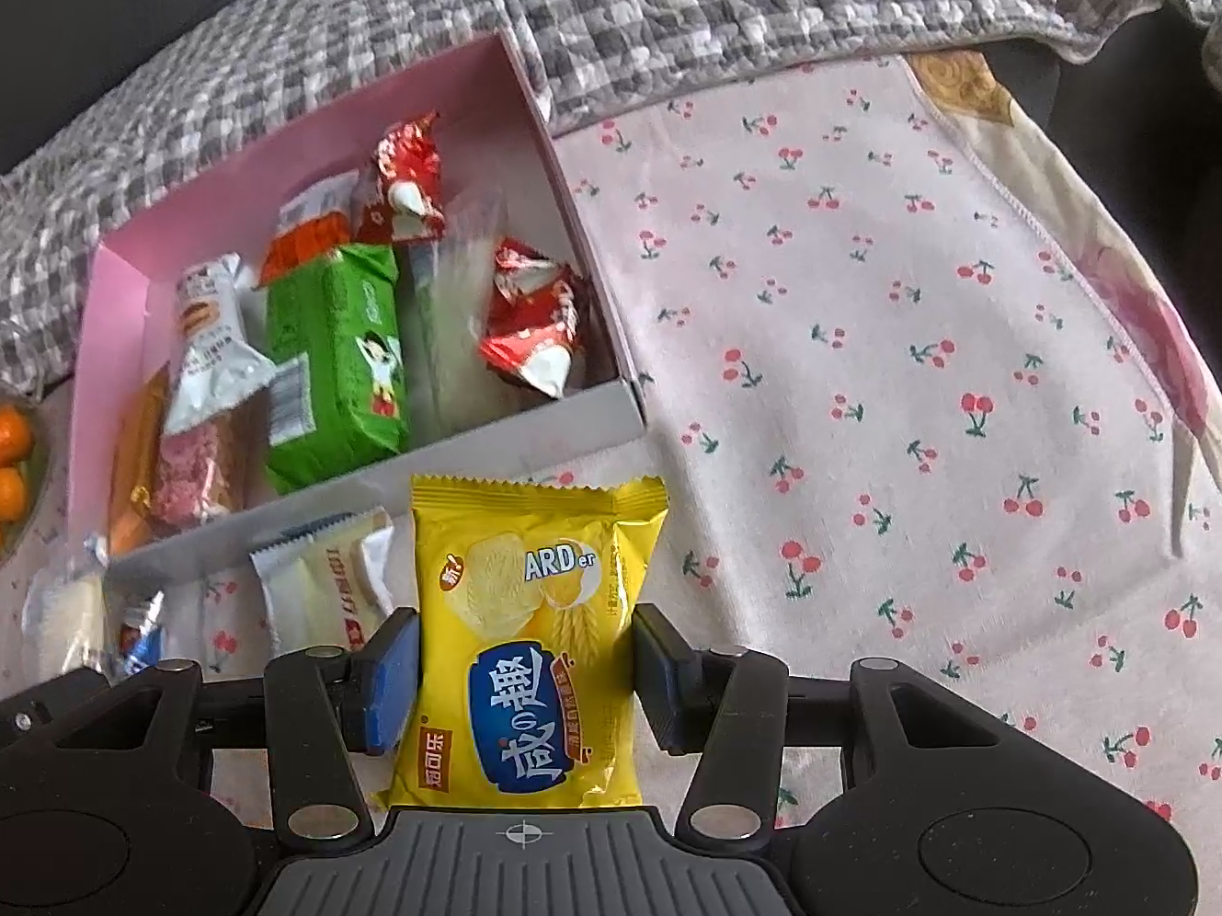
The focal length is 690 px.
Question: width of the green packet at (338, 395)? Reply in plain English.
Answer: 0.047 meters

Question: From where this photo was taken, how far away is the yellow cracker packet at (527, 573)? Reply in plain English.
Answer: It's 0.137 meters away.

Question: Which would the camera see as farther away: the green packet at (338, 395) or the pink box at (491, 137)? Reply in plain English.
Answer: The pink box is the more distant one.

